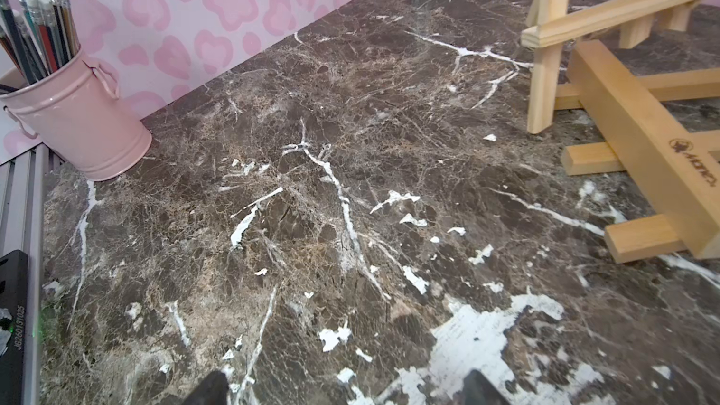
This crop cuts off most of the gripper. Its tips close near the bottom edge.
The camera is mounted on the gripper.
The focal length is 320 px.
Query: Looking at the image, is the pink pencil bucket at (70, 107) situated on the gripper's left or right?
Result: From what I can see, left.
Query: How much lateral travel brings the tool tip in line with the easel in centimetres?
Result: Should be 18.7 centimetres to the right.
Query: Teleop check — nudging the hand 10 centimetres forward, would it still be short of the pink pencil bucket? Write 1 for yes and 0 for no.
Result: 1
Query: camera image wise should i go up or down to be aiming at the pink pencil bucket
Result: Shift up, then it points at the pink pencil bucket.
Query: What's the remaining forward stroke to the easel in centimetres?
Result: Roughly 8.2 centimetres.
